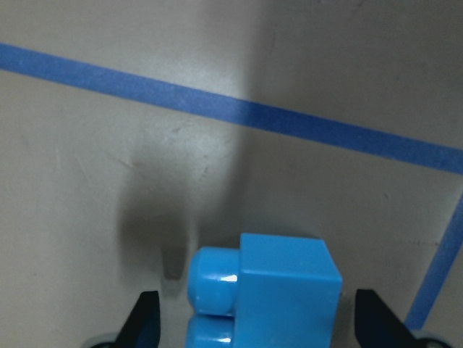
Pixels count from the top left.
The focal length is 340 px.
In the camera picture, the vertical way to aim at the blue block at x=272, y=289 is up.
